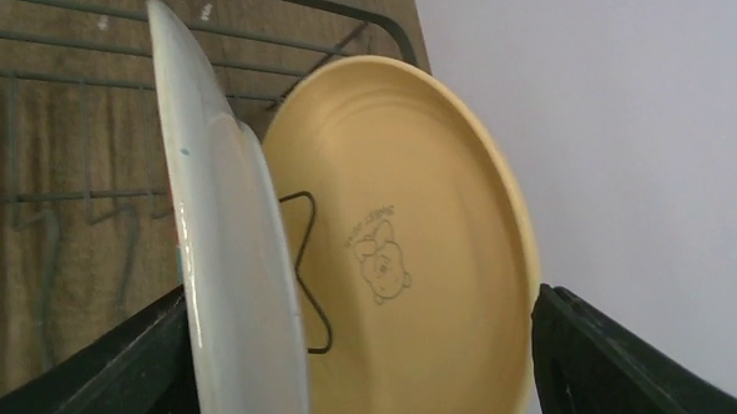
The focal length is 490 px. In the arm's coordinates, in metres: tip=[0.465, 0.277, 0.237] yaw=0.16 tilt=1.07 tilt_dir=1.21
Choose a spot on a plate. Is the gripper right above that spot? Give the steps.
Plate: pixel (422, 264)
Spot straight below the gripper: (83, 339)
Offset right in the picture ~ 0.105 m
Offset up in the picture ~ 0.033 m
Picture right, in the arm's axes = (cos(yaw), sin(yaw)) = (cos(0.16), sin(0.16)) = (0.987, 0.159)
Picture up, in the arm's axes = (-sin(yaw), cos(yaw)) = (-0.159, 0.987)
Move = offset right * picture right + offset up * picture up = 0.105 * (0.987, 0.159) + 0.033 * (-0.159, 0.987) = (0.098, 0.049) m
Goal = tip + move = (0.465, 0.277) + (0.098, 0.049) = (0.563, 0.326) m
Length of the move = sqrt(0.098**2 + 0.049**2) = 0.110 m
Lined up (within 0.02 m)? 0.110 >= 0.02, so no
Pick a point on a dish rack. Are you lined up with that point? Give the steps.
Dish rack: pixel (31, 208)
Spot straight below the gripper: (83, 339)
Offset right in the picture ~ -0.037 m
Offset up in the picture ~ 0.060 m
Picture right, in the arm's axes = (cos(yaw), sin(yaw)) = (cos(0.16), sin(0.16)) = (0.987, 0.159)
Picture up, in the arm's axes = (-sin(yaw), cos(yaw)) = (-0.159, 0.987)
Move = offset right * picture right + offset up * picture up = -0.037 * (0.987, 0.159) + 0.060 * (-0.159, 0.987) = (-0.046, 0.053) m
Goal = tip + move = (0.465, 0.277) + (-0.046, 0.053) = (0.419, 0.330) m
Length of the move = sqrt((-0.046)**2 + 0.053**2) = 0.070 m
Lined up (within 0.02 m)? 0.070 >= 0.02, so no
